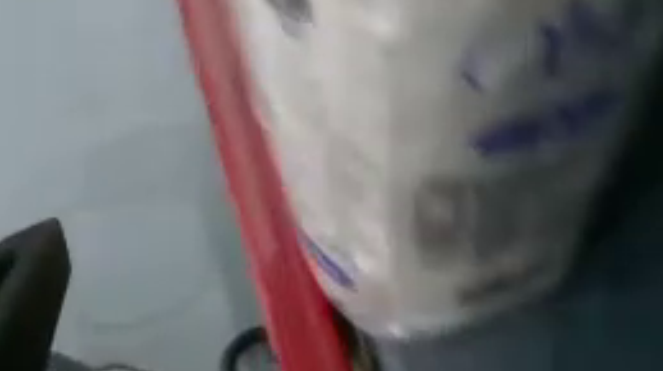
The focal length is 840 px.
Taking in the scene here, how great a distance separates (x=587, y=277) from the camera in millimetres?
233

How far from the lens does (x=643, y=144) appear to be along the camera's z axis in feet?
0.82

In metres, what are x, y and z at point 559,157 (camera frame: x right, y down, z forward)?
(0.041, -0.005, 0.154)

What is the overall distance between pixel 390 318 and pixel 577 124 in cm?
9.0

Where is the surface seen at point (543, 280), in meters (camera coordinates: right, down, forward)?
(0.055, 0.025, 0.215)

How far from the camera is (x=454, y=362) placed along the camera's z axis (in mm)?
227

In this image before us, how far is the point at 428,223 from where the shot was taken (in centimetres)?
16.8

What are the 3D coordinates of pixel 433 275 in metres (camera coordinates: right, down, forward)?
(0.023, 0.021, 0.192)

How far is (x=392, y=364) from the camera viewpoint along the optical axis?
0.754 feet

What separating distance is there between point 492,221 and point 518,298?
0.06 m

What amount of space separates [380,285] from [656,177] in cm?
9.8

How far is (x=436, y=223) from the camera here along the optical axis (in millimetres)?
168

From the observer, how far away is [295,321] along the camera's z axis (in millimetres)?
245

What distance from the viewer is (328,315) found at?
243mm

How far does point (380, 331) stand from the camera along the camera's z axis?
229 mm
